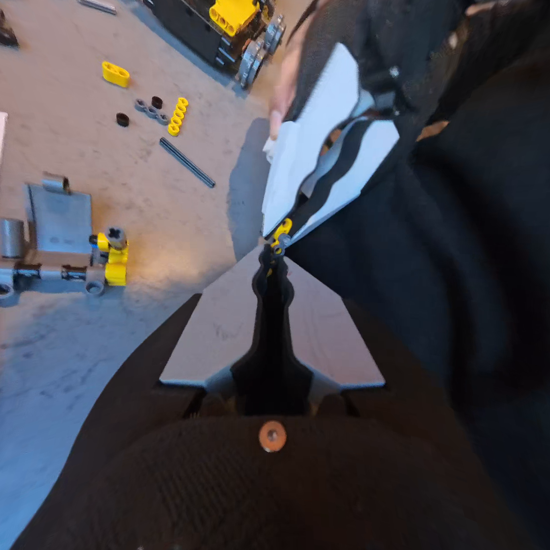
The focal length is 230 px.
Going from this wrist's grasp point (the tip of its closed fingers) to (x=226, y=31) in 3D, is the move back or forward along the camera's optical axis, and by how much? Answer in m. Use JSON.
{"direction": "forward", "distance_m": 0.045}

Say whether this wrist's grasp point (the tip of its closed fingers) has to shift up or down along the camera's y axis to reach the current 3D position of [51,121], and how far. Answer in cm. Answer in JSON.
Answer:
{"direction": "up", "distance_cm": 7.6}

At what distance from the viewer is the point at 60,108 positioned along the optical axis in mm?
142

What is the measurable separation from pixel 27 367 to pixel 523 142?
264 millimetres

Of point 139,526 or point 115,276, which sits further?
point 115,276

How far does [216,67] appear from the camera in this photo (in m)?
0.225

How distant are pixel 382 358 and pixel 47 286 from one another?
153 millimetres

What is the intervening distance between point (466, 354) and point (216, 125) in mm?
244

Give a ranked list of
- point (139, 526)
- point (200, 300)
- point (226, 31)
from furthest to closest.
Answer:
point (226, 31) > point (200, 300) > point (139, 526)

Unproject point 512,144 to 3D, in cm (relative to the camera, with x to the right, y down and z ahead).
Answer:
(12.8, -7.0, 12.4)

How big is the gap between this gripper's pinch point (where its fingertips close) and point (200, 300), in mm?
71

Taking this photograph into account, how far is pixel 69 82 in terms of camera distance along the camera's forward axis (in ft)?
0.490

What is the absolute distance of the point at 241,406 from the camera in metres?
0.142

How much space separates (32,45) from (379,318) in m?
0.278

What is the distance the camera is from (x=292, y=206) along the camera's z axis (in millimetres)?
136

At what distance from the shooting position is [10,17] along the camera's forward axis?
0.143 metres

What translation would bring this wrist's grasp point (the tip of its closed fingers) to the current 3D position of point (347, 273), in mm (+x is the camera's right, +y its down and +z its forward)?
(53, 14, 15)

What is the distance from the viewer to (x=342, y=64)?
11.4 cm

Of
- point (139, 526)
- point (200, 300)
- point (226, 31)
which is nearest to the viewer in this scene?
point (139, 526)

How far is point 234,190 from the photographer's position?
19.2 cm

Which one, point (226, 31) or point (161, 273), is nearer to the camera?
point (161, 273)

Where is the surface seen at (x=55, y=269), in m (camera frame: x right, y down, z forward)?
(-0.101, -0.003, 0.106)

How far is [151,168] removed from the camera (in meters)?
0.160

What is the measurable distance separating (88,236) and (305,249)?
14.1cm

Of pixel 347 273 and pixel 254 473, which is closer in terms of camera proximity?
pixel 254 473

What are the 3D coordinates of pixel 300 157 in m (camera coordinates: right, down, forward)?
(0.014, -0.064, 0.125)

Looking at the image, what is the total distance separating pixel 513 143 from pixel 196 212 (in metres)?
0.192
